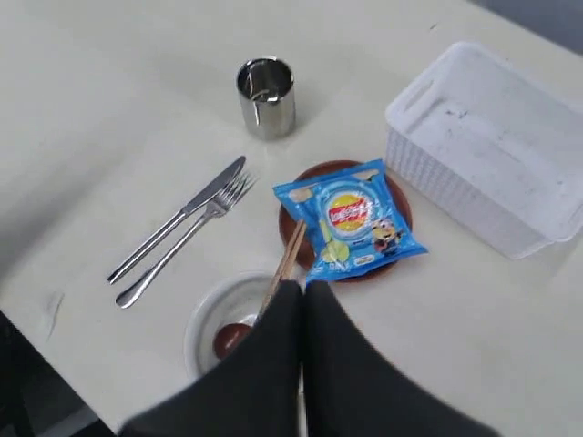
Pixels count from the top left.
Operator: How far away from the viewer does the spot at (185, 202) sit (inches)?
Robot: ~21.5 inches
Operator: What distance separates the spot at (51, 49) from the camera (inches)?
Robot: ~25.9 inches
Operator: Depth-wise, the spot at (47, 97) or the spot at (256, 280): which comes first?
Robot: The spot at (256, 280)
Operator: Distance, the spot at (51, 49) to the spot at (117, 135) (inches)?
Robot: ~7.6 inches
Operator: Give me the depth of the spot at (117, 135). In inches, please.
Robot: ~23.2 inches
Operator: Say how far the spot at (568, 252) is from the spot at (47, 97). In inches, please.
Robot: ~26.8 inches
